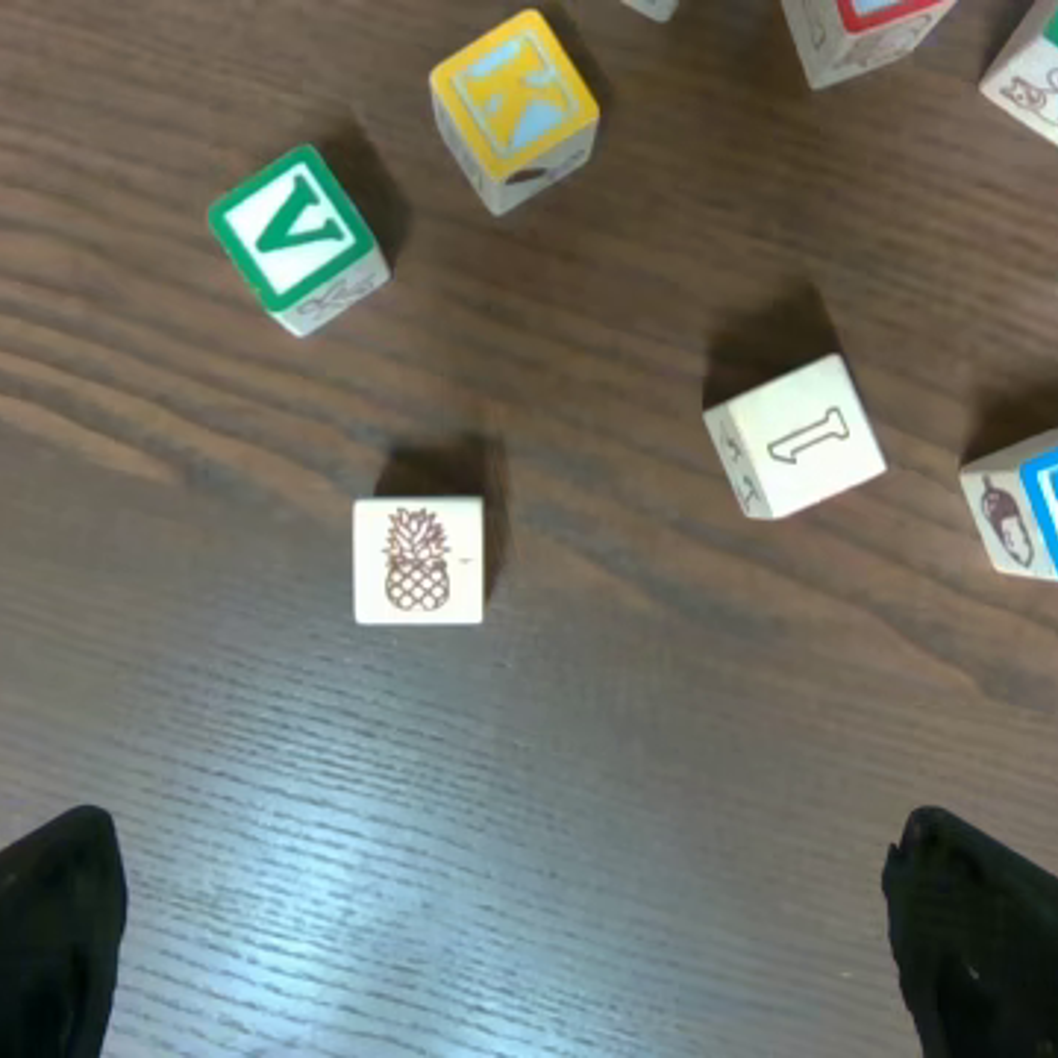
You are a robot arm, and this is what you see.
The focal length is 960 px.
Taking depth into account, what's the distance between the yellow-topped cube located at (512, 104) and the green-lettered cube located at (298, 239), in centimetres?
5.9 centimetres
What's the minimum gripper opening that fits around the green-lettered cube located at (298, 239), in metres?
0.030 metres
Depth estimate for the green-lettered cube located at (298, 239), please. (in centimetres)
22.2 centimetres
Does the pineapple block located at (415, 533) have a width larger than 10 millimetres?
yes
